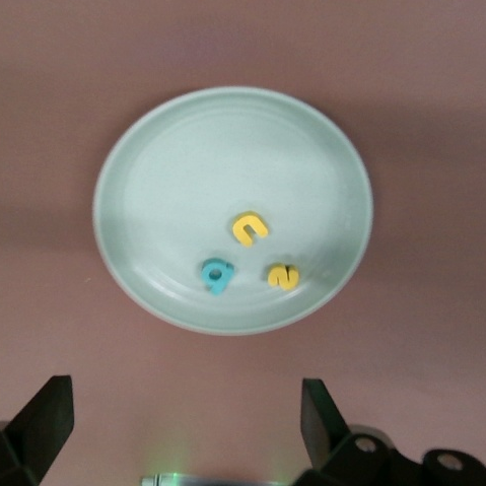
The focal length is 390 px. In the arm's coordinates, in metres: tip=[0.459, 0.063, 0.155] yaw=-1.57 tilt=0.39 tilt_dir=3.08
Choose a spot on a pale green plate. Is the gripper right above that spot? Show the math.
Pale green plate: pixel (215, 155)
Going straight down, the gripper lands at: (204, 220)
Offset right in the picture ≈ 0.008 m
Offset up in the picture ≈ 0.051 m
Picture right, in the arm's axes = (cos(yaw), sin(yaw)) = (cos(-1.57), sin(-1.57)) = (0.001, -1.000)
Picture up, in the arm's axes = (-sin(yaw), cos(yaw)) = (1.000, 0.001)
Move = offset right × picture right + offset up × picture up = 0.008 × (0.001, -1.000) + 0.051 × (1.000, 0.001) = (0.051, -0.008) m
New position = tip + move = (0.459, 0.063) + (0.051, -0.008) = (0.510, 0.055) m
Length of the move = √(0.051² + (-0.008)²) = 0.052 m
Lined up (within 0.02 m)? 0.052 ≥ 0.02, so no
